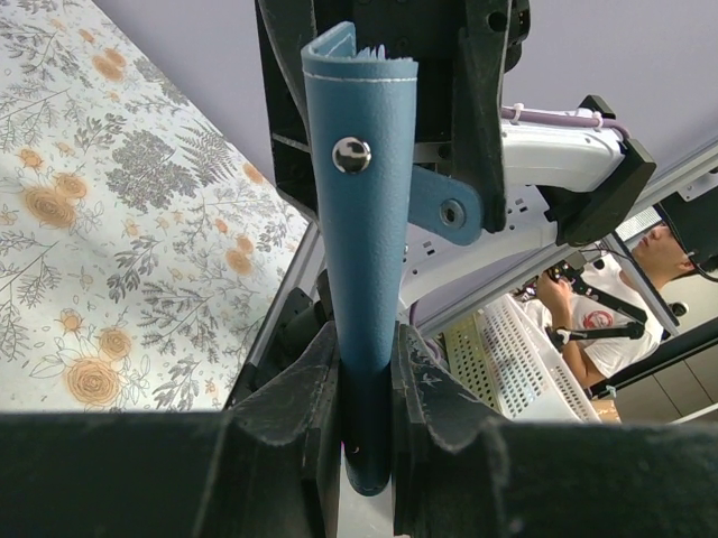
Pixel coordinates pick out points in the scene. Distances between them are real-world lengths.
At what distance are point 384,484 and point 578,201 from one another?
0.413 meters

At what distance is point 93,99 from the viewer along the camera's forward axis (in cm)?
57.6

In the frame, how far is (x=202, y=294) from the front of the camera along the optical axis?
532 millimetres

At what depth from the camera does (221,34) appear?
0.729 m

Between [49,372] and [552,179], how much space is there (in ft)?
1.411

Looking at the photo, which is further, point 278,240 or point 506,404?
point 506,404

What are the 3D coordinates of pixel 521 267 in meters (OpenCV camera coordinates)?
(0.280, -0.003, 0.822)

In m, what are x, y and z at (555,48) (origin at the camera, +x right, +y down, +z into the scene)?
(0.285, -0.318, 0.685)

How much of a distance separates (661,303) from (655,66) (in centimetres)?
47.6

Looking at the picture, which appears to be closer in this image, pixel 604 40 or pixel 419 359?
pixel 419 359

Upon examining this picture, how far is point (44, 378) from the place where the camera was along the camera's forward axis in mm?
354

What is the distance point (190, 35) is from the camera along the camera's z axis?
73.5 centimetres

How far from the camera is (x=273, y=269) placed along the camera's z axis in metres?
0.665

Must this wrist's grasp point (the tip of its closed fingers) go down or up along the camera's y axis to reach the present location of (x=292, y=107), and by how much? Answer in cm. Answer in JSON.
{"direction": "up", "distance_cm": 8.5}

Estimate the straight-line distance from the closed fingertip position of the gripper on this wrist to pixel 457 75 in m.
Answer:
0.098

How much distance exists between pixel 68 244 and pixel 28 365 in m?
0.126

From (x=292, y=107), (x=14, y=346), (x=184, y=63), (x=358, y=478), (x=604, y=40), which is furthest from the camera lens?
(x=184, y=63)

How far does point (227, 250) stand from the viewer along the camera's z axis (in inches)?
24.09

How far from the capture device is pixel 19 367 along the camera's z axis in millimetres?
347

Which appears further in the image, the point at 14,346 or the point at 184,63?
the point at 184,63

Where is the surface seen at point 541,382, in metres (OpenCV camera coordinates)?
(0.293, 0.183, 0.759)

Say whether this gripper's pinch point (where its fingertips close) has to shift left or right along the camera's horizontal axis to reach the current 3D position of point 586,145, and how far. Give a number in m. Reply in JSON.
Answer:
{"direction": "right", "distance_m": 0.188}

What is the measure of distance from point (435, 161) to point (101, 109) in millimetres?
511

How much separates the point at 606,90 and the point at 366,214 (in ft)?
2.489

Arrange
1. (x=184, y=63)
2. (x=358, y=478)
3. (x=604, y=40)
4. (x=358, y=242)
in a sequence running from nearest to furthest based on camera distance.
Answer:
(x=358, y=242)
(x=358, y=478)
(x=604, y=40)
(x=184, y=63)

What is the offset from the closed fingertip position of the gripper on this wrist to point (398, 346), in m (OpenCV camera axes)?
(0.006, -0.002, -0.034)

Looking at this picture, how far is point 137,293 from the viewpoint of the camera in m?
0.464
